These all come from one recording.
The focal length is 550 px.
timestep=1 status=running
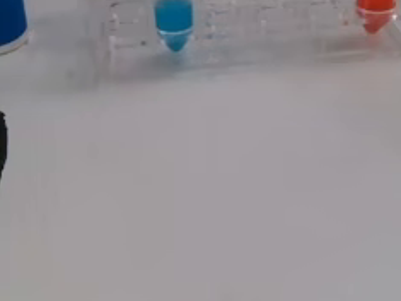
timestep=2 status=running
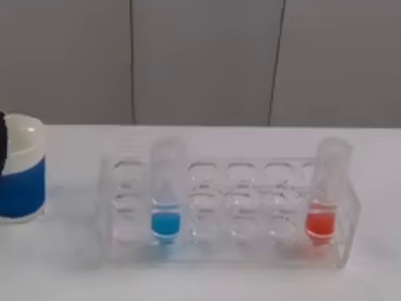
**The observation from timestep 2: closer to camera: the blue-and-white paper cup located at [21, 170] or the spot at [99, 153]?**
The blue-and-white paper cup located at [21, 170]

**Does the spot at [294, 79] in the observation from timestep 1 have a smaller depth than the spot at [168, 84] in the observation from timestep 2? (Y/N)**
Y

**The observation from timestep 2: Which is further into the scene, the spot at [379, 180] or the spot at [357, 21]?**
The spot at [357, 21]

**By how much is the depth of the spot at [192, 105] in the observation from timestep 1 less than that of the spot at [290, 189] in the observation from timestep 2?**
139 mm

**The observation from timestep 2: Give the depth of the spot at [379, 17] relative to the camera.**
1296 mm

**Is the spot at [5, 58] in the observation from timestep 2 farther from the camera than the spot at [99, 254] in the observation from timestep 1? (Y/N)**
Y

